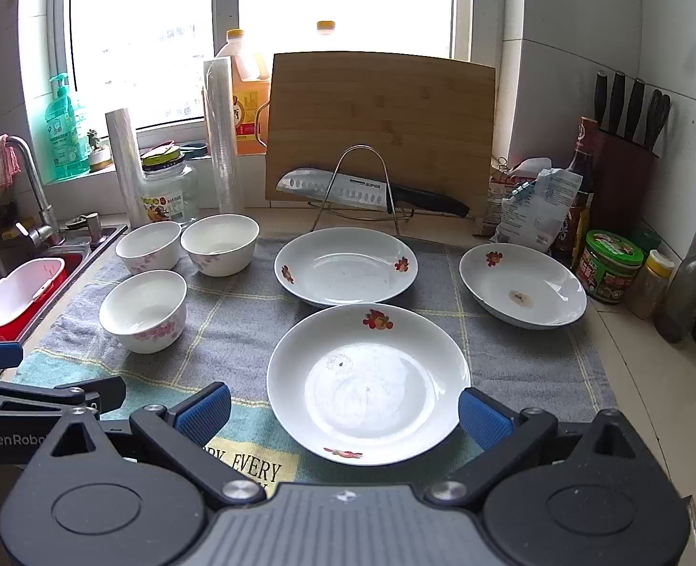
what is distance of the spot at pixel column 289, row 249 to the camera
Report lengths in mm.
477 mm
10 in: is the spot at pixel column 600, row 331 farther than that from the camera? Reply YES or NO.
YES
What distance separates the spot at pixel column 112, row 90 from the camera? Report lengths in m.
0.667 m
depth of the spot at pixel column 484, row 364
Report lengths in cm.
35.0 cm
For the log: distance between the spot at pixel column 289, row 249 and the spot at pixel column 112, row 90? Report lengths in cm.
72.8 cm
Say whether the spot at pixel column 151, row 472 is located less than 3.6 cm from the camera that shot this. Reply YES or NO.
NO
